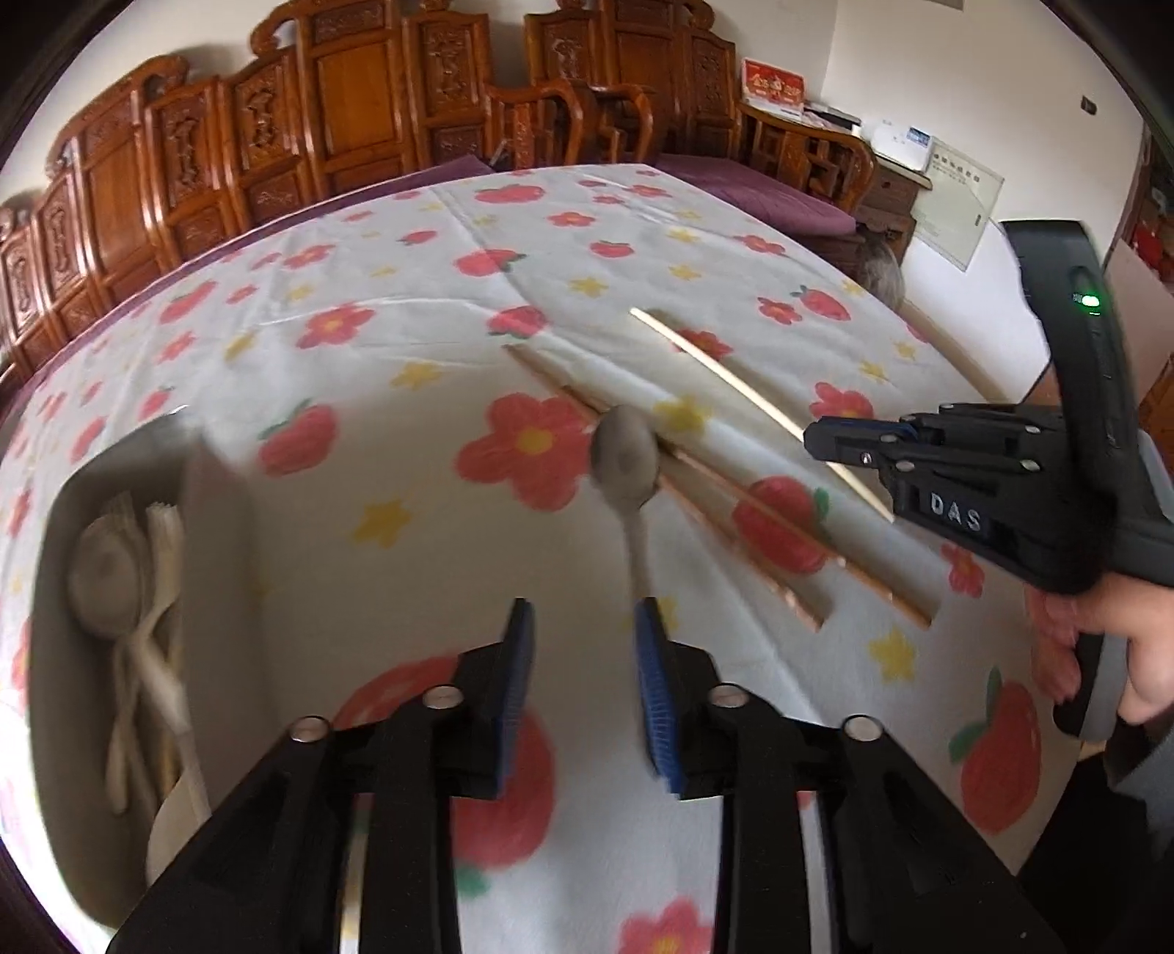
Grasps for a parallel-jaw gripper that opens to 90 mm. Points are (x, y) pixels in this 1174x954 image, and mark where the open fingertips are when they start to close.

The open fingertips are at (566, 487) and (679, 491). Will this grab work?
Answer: No

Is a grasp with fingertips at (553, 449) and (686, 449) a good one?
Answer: Yes

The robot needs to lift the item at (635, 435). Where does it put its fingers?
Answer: [[565, 446], [682, 467]]

